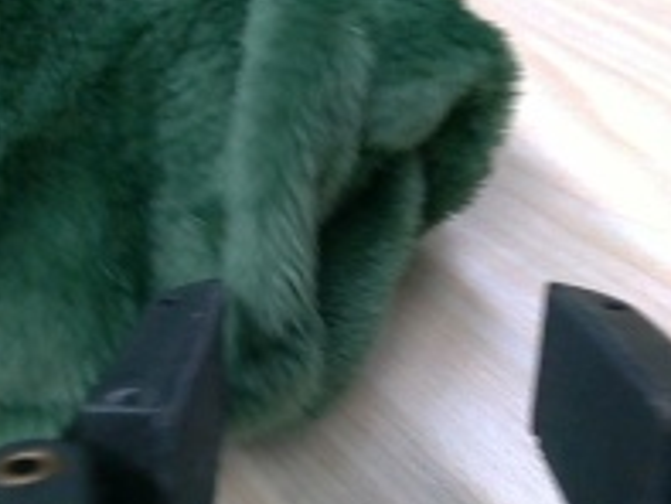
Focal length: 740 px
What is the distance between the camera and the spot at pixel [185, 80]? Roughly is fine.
Its depth is about 11 cm.
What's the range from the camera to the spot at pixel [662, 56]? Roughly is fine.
Depth: 19 cm.
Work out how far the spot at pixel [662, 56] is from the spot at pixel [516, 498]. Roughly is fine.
Roughly 12 cm.
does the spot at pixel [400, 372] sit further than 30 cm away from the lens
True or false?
False
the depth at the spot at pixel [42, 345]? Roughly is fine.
I'd say 11 cm.
